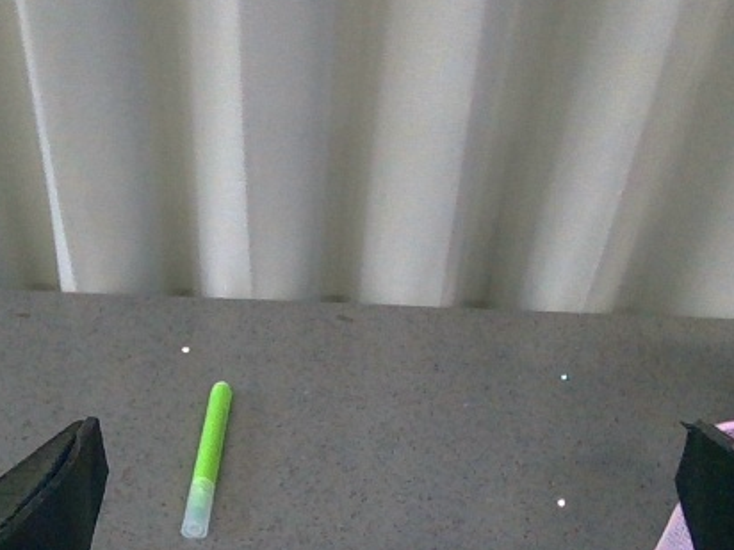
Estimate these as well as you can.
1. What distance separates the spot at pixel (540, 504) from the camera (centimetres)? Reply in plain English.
From where the picture was taken, the spot at pixel (540, 504) is about 47.2 cm away.
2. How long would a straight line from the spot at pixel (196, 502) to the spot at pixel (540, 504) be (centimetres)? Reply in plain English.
The straight-line distance between the spot at pixel (196, 502) and the spot at pixel (540, 504) is 22.4 cm.
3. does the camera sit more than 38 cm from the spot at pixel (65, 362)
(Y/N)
Y
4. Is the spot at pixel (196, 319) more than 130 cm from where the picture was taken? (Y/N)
N
